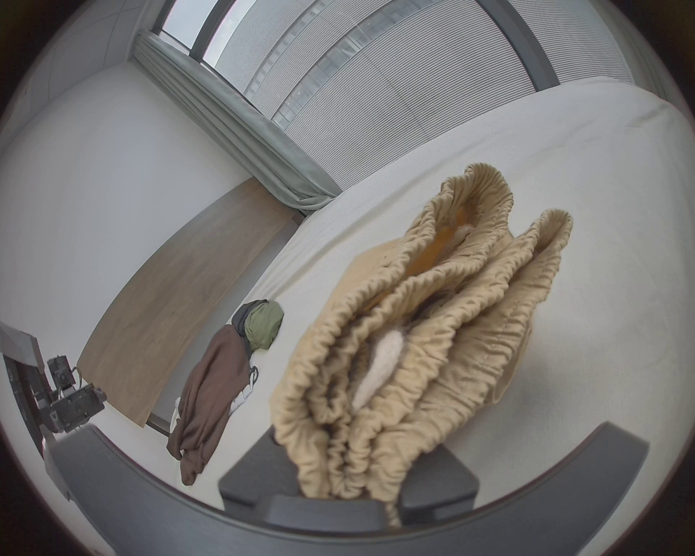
Please report the distance between the lens and the spot at (213, 365).
[a] 20.8 cm
[b] 35.0 cm
b
camera to the spot at (345, 139) distance pls
[a] 53.4 cm
[b] 92.8 cm
[c] 17.7 cm
[d] 30.7 cm
b
is the spot at (263, 213) closer than 200 cm to the camera
[a] No
[b] Yes
b
Can you measure the spot at (186, 293) to the spot at (345, 139)?
[a] 114.9 cm
[b] 235.8 cm
a
In three-dimensional space, how far apart are the spot at (211, 412) and the spot at (213, 365)?
[a] 12.3 cm
[b] 5.7 cm
a
Where along the depth axis is the spot at (370, 157), counting from the camera?
[a] 43.6 cm
[b] 95.7 cm
b
How far into the scene is the spot at (211, 412), counting from the camera?
[a] 2.6 cm
[b] 5.5 cm
[c] 11.8 cm
[d] 25.2 cm
d
